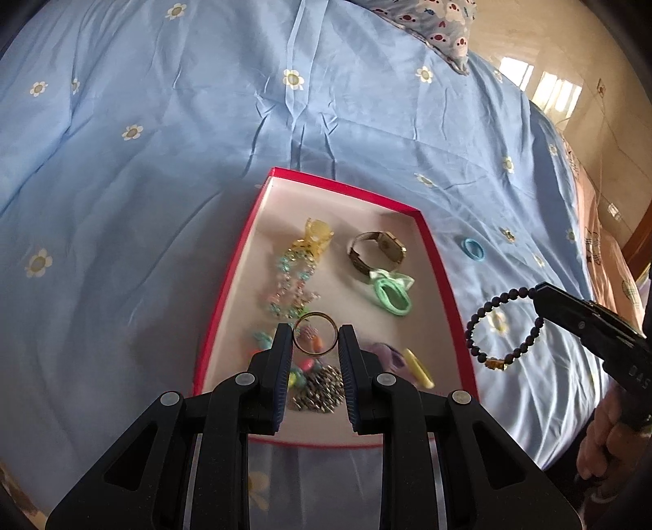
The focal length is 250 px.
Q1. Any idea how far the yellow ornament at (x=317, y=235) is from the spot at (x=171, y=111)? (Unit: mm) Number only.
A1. 409

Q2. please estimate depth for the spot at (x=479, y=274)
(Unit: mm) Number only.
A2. 309

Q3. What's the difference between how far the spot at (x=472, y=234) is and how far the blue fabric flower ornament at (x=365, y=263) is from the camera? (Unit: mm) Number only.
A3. not in frame

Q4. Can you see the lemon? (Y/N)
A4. N

